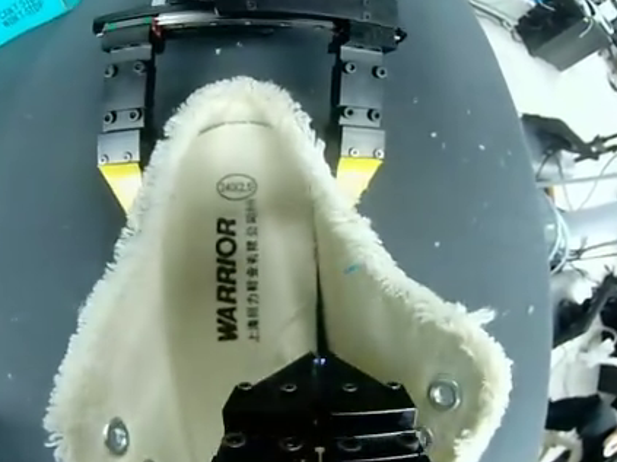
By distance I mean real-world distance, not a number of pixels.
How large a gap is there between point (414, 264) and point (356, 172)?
7.1 cm

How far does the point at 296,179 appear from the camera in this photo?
12.3 centimetres

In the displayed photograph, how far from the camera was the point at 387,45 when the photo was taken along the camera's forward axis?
4.71 inches

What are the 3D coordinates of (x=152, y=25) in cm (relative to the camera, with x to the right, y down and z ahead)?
(-6.5, -8.7, 9.6)

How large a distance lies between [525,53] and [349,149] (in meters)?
2.31

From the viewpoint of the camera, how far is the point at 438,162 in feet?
0.61

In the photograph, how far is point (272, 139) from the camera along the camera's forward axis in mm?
125

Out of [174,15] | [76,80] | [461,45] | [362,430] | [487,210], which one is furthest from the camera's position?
[461,45]

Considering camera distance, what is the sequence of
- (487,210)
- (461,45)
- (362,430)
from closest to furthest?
(362,430) < (487,210) < (461,45)

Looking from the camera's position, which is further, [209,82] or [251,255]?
[209,82]

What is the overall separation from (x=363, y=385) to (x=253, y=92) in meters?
0.11

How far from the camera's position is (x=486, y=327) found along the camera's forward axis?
0.585 feet

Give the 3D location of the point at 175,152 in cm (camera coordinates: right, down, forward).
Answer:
(-5.0, -3.0, 10.6)

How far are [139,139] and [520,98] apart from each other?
1875 mm

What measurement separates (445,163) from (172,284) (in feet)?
0.58

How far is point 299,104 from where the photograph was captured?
16.8cm

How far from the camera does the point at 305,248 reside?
12.4 centimetres

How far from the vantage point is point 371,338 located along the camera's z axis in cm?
9.5

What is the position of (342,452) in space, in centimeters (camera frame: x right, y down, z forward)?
(0.7, 5.1, 5.8)

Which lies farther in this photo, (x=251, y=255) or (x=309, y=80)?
(x=309, y=80)

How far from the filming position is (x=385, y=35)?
116mm

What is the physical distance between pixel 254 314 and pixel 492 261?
6.49 inches

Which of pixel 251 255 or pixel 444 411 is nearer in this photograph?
pixel 444 411
